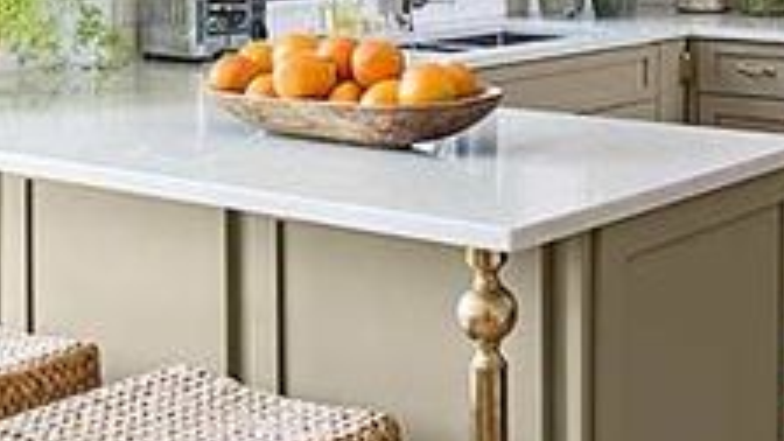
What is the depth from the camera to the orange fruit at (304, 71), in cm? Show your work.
Edge pixels: (272, 74), (337, 74)
Physical size across the line of sight ≈ 10.8 cm
Size in the image = 337 − 272 = 65 px
Focal length ≈ 1800 px
Depth = focal length × physical size ÷ size in the image = 1800 × 10.8 ÷ 65 = 299.1 cm
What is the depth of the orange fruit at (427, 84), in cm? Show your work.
Edge pixels: (398, 86), (463, 81)
Physical size across the line of sight ≈ 10.4 cm
Size in the image = √((463 − 398)² + (86 − 81)²) = 65 px
Depth = focal length × physical size ÷ size in the image = 1800 × 10.4 ÷ 65 = 288.0 cm
